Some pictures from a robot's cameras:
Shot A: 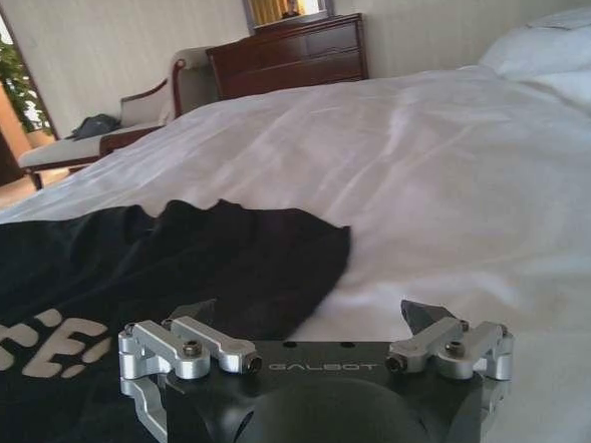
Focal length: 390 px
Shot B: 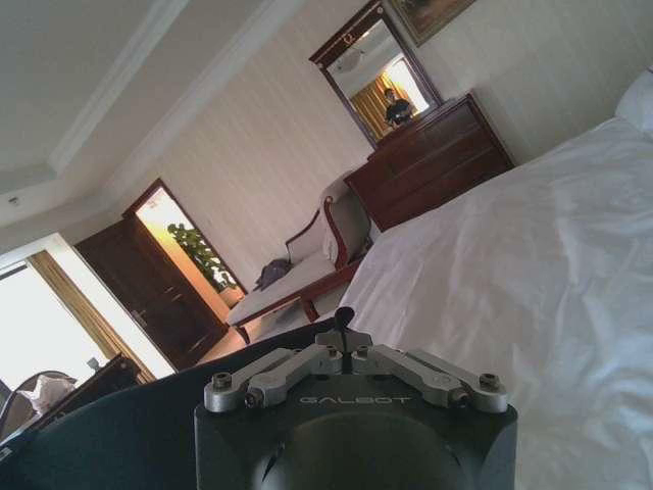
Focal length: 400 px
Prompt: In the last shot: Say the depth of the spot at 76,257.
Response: 177.4 inches

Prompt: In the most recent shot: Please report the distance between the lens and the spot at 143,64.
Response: 121.8 inches

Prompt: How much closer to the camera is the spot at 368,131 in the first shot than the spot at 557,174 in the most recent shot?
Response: 20.7 inches

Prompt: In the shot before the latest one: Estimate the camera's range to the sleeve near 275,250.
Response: 14.6 inches

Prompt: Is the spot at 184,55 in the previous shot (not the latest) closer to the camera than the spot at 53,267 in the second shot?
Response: yep

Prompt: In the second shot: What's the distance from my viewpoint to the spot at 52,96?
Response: 118.4 inches

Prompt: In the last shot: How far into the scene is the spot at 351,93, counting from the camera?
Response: 135.4 inches

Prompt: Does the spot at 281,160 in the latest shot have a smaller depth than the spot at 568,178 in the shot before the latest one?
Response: nope

